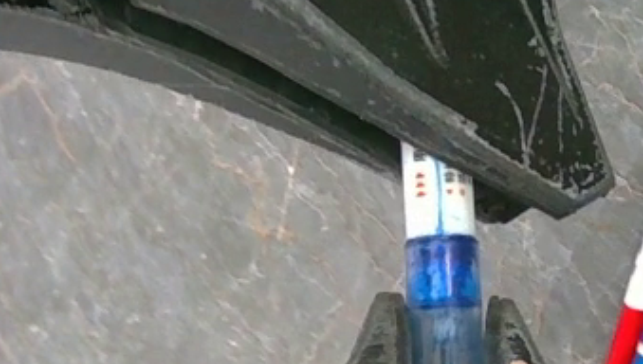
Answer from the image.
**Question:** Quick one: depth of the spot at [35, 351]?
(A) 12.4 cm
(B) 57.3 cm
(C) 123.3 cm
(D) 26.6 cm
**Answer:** B

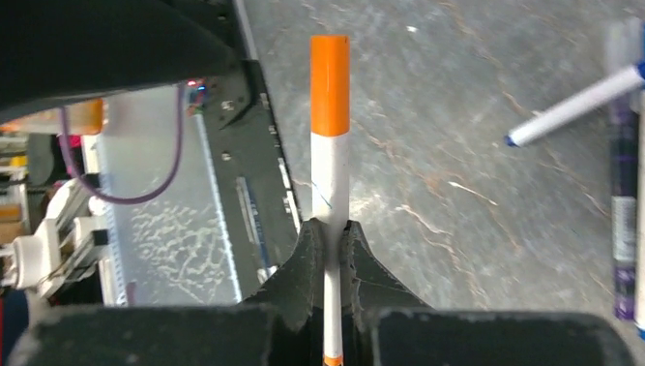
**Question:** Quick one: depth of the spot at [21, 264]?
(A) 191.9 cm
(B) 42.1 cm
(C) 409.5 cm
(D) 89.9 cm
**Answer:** D

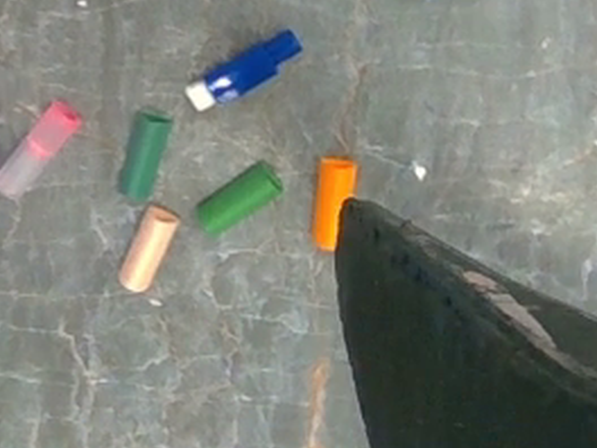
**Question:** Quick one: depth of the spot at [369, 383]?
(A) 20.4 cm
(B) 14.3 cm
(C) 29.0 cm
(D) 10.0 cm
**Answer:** B

